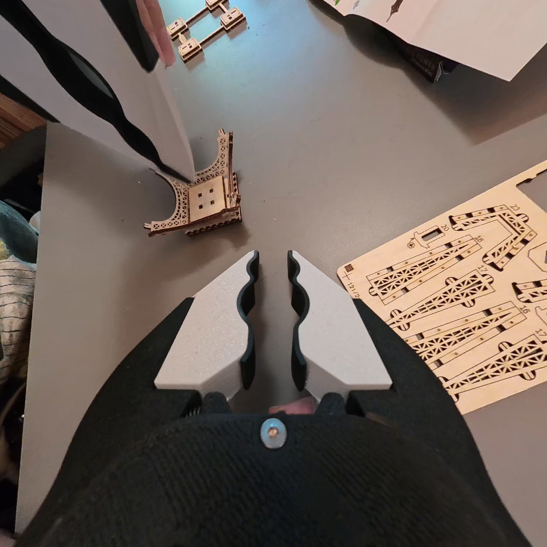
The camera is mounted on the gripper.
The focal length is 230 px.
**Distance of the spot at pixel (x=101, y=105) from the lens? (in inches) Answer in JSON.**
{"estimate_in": 4.5}

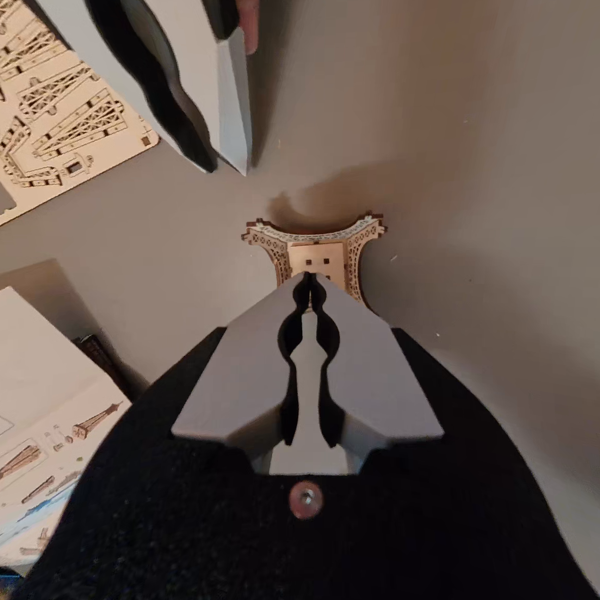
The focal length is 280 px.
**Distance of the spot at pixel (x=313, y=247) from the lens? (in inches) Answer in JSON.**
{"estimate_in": 6.7}

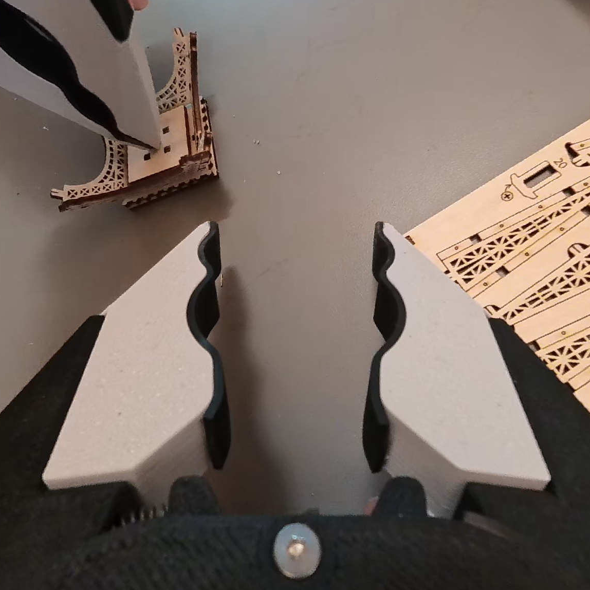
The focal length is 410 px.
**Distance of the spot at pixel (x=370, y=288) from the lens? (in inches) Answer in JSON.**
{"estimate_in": 6.1}

